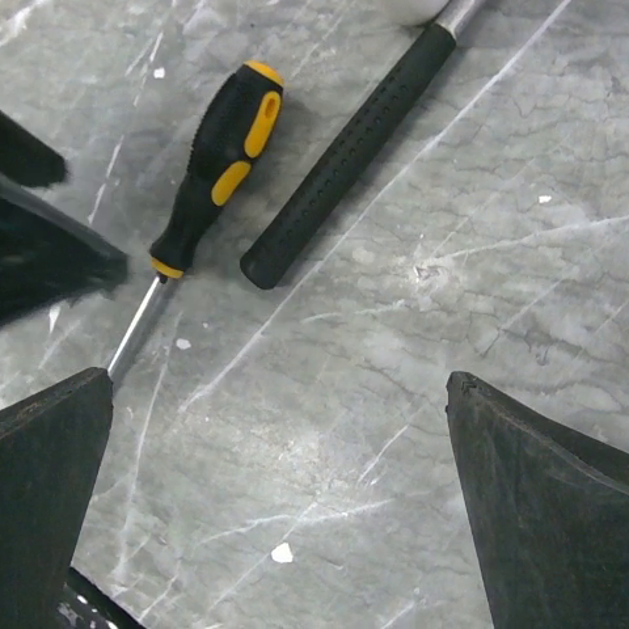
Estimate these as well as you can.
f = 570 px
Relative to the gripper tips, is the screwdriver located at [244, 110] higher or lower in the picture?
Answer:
higher
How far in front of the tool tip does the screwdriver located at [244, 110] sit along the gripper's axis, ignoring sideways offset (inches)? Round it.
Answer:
5 in
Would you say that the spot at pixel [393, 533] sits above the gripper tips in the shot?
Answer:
no
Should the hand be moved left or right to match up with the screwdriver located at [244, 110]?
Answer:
left
